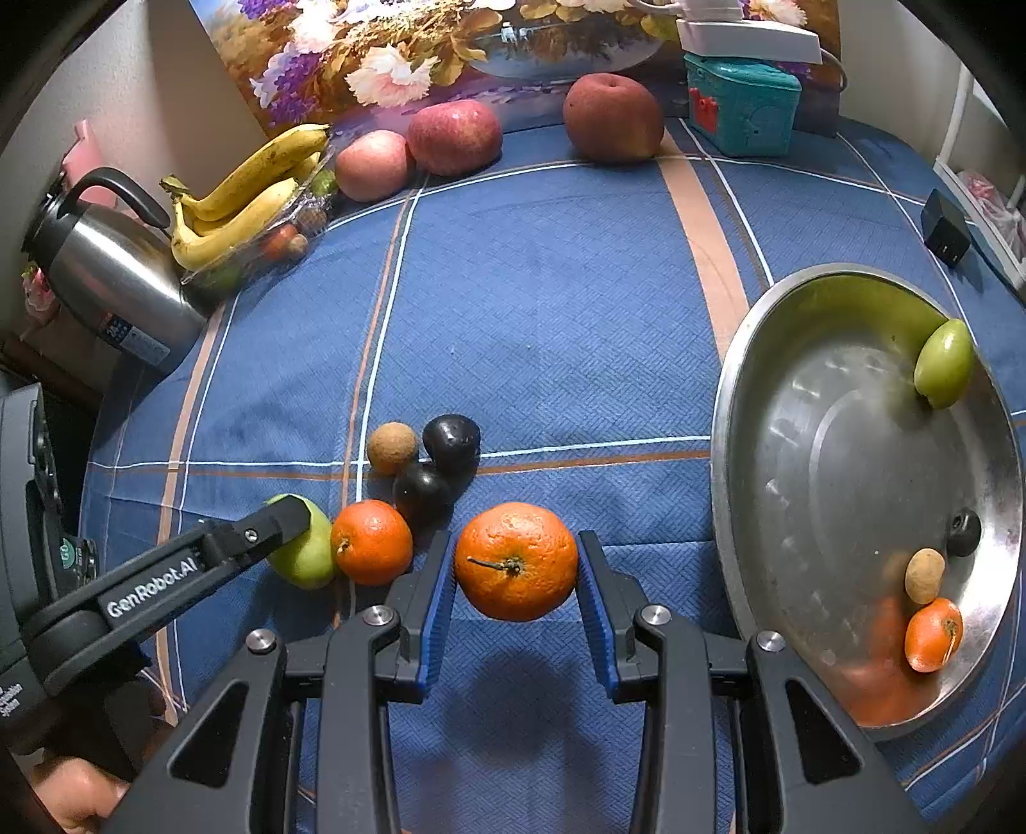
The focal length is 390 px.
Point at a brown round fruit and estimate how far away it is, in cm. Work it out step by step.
Position in the image: (391, 446)
Endpoints: (370, 465), (412, 429)
Apparent size = sqrt((412 - 370)^2 + (465 - 429)^2) = 55 px
Real size: about 2.8 cm
Distance = focal length * real size / apparent size = 390 * 2.8 / 55 = 19.9 cm
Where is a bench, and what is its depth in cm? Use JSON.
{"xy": [546, 288], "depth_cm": 21.0}
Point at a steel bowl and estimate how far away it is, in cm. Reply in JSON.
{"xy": [801, 449], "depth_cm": 14.9}
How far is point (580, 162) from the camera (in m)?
0.242
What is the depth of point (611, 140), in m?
0.209
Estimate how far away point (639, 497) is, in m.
0.162
